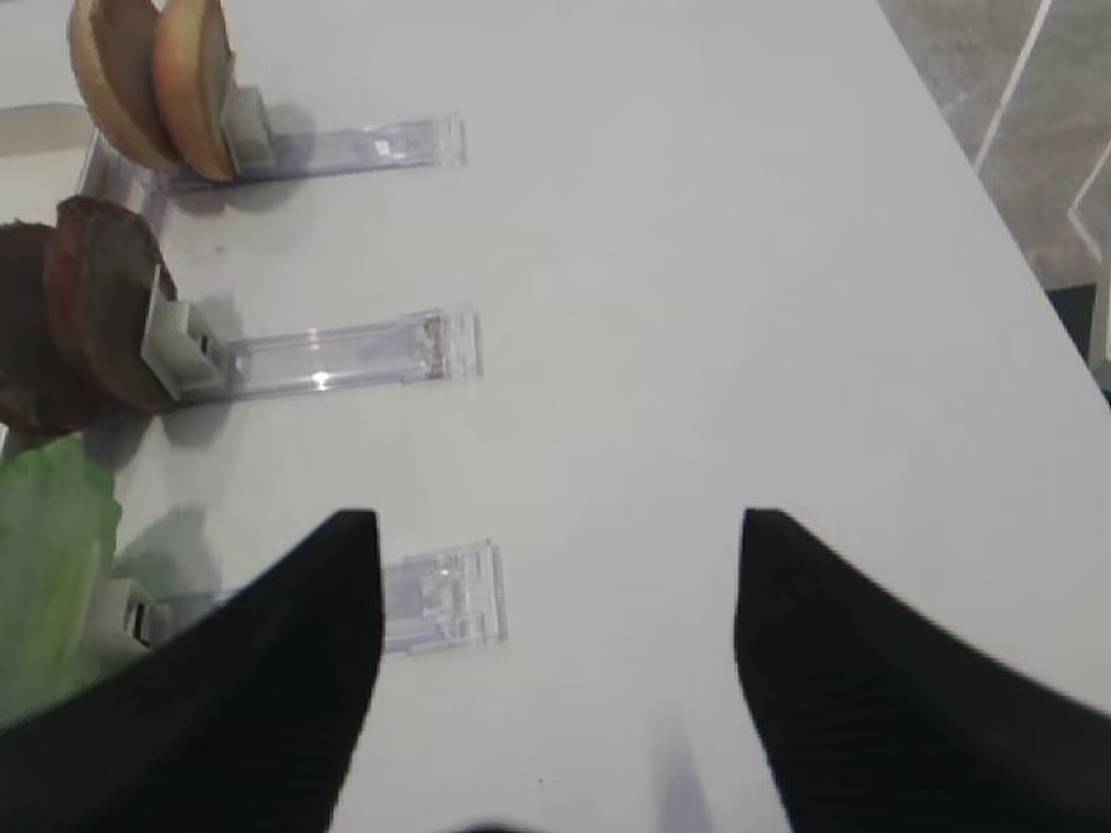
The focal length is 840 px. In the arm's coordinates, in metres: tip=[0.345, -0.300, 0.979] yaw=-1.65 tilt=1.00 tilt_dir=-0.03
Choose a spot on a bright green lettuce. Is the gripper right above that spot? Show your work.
Bright green lettuce: at (59, 511)
Going straight down, the gripper lands at: (595, 817)
Offset right in the image ≈ -0.173 m
Offset up in the image ≈ 0.081 m
Image right, in the arm's axes = (cos(yaw), sin(yaw)) = (cos(-1.65), sin(-1.65)) = (-0.079, -0.997)
Image up, in the arm's axes = (-sin(yaw), cos(yaw)) = (0.997, -0.079)
Move = offset right × image right + offset up × image up = -0.173 × (-0.079, -0.997) + 0.081 × (0.997, -0.079) = (0.094, 0.166) m
Target = tip + move = (0.345, -0.300) + (0.094, 0.166) = (0.439, -0.134) m
Distance to move = √(0.094² + 0.166²) = 0.191 m
Lined up (within 0.02 m)? 0.191 ≥ 0.02, so no
